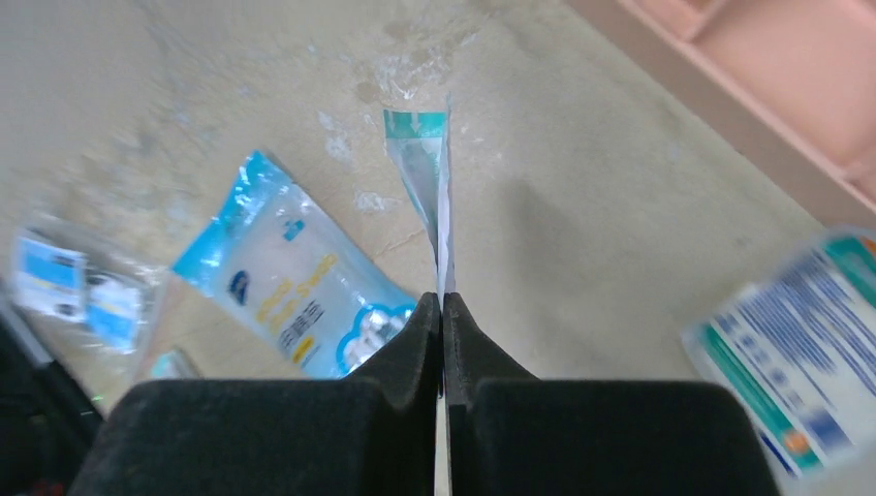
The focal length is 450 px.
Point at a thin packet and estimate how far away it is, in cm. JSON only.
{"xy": [272, 260], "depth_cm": 25.9}
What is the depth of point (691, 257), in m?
0.218
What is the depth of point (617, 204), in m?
0.225
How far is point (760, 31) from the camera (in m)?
0.184
